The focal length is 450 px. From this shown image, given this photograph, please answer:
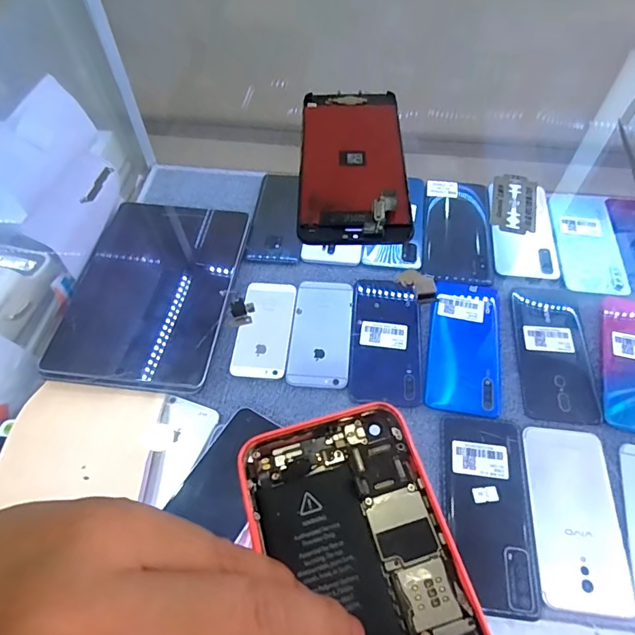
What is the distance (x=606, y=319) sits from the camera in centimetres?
50.0

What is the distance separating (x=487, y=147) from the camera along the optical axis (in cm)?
68.5

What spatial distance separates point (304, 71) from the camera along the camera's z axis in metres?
0.89

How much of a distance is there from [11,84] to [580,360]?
65.8 cm

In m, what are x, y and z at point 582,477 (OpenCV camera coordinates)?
(0.242, 0.146, 0.408)

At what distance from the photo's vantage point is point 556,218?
0.58 m

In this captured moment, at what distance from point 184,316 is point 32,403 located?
1.206ft

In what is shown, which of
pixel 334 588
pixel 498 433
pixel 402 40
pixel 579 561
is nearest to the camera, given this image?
pixel 334 588

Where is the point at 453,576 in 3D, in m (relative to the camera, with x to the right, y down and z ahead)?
(0.042, 0.079, 0.137)

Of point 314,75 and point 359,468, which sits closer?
point 359,468

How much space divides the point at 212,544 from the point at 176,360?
2.276 ft

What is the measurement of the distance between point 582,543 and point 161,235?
674mm

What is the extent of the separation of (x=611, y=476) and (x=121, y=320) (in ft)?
2.04

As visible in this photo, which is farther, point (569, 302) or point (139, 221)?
point (139, 221)

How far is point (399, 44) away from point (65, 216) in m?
0.72

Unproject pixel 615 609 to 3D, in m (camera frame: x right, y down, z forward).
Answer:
(0.237, 0.232, 0.354)

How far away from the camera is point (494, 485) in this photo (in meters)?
0.41

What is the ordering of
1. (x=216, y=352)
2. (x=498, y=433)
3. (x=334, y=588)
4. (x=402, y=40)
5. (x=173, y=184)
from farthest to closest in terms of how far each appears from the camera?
(x=402, y=40), (x=173, y=184), (x=216, y=352), (x=498, y=433), (x=334, y=588)

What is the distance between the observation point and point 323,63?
35.15 inches

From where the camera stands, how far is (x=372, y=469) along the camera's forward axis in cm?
15.5

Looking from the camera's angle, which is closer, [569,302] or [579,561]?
[579,561]

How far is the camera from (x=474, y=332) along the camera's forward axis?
19.65 inches

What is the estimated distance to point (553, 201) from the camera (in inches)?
23.70
